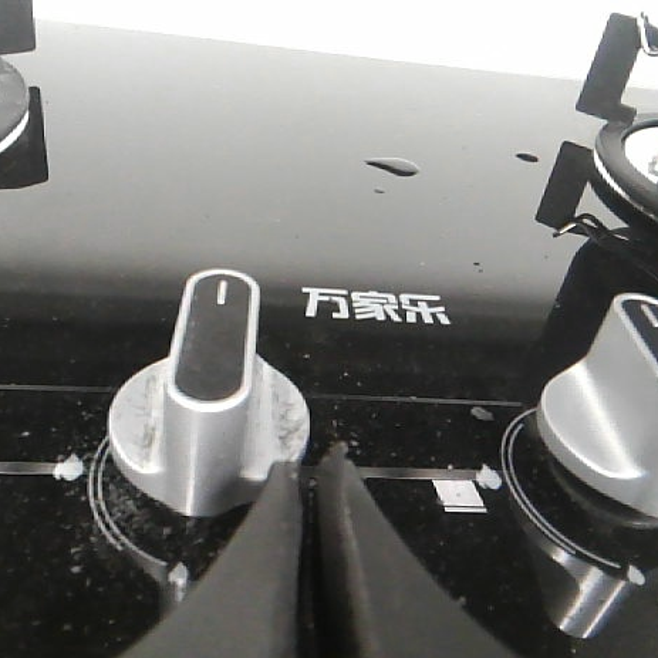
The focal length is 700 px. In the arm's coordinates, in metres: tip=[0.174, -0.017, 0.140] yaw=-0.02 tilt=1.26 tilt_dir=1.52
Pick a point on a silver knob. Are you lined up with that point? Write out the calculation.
Silver knob: pixel (212, 398)
Spot straight below the gripper: (287, 617)
Gap right in the picture ~ -0.019 m
Gap up in the picture ~ 0.017 m
Picture right, in the arm's axes = (cos(yaw), sin(yaw)) = (cos(-0.02), sin(-0.02)) = (1.000, -0.020)
Picture up, in the arm's axes = (-sin(yaw), cos(yaw)) = (0.020, 1.000)
Move = gap right * picture right + gap up * picture up = -0.019 * (1.000, -0.020) + 0.017 * (0.020, 1.000) = (-0.019, 0.017) m
Goal = tip + move = (0.174, -0.017) + (-0.019, 0.017) = (0.155, 0.000) m
Distance to move = sqrt((-0.019)**2 + 0.017**2) = 0.025 m
Lined up (within 0.02 m)? 0.025 >= 0.02, so no
